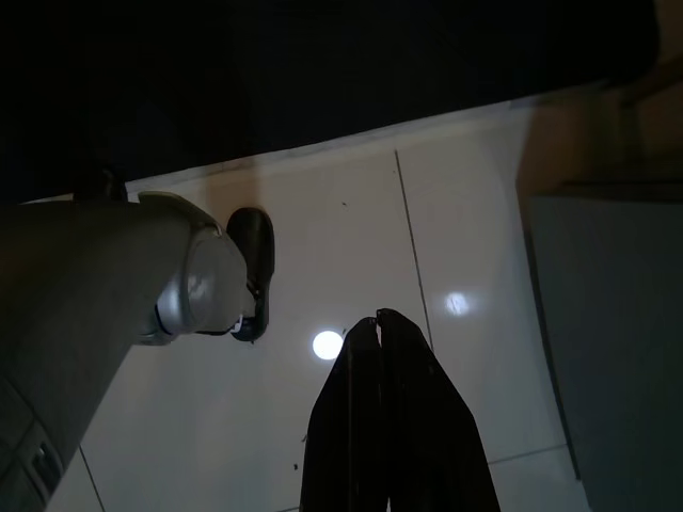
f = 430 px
| farther item, point <202, 309> vs point <347, 364> | point <202, 309> |
| farther item, point <381, 168> vs point <371, 363> | point <381, 168> |
| farther item, point <318, 413> vs point <455, 282> | point <455, 282> |
| point <275, 303> depth value | 62.5 cm |
| true distance point <275, 303> to point <202, 309> | 34.6 cm |
